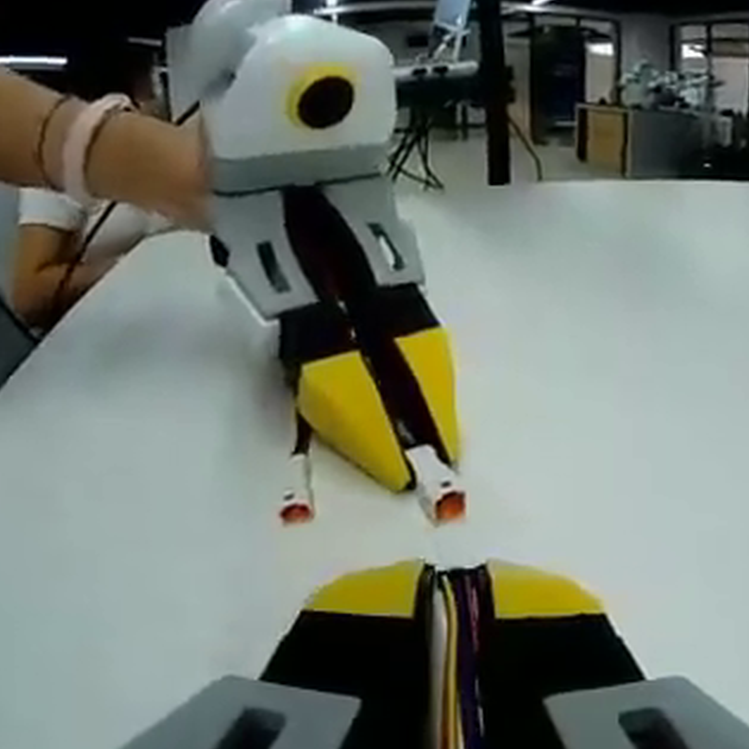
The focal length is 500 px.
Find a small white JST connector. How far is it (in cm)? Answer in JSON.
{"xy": [441, 493], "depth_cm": 15.4}
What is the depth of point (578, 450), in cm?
18.0
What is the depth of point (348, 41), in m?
0.161
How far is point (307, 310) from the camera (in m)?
0.173
